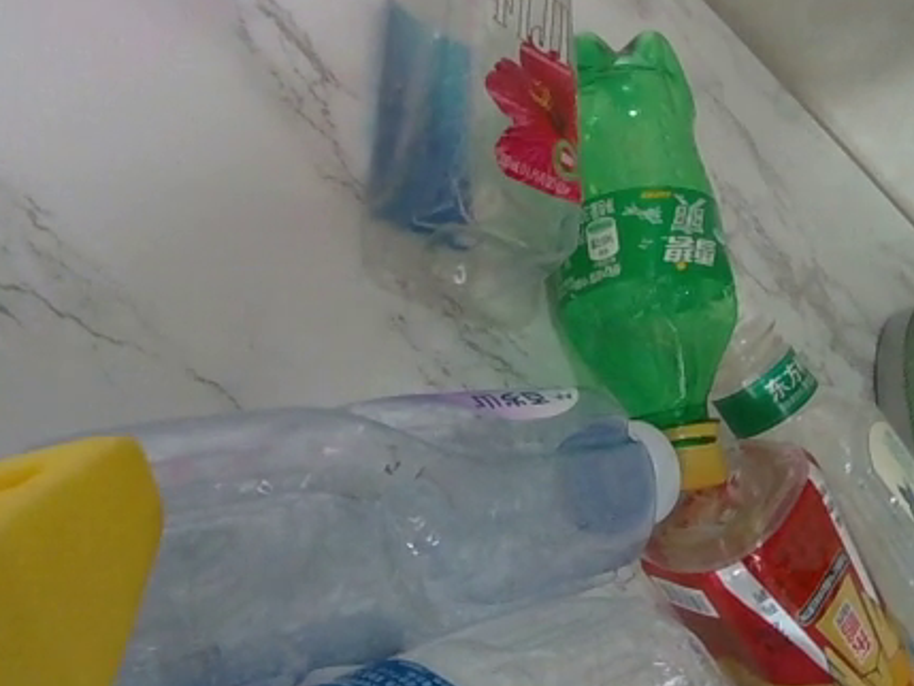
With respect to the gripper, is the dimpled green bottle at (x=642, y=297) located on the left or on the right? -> Right
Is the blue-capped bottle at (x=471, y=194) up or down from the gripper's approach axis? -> Down
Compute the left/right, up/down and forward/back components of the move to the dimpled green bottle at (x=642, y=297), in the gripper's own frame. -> Right 2.1 centimetres, down 7.8 centimetres, forward 15.3 centimetres
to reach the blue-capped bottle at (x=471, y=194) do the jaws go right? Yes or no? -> No
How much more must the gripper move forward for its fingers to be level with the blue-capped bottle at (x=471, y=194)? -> 13.0 centimetres
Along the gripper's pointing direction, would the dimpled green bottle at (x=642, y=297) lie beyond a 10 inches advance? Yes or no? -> No
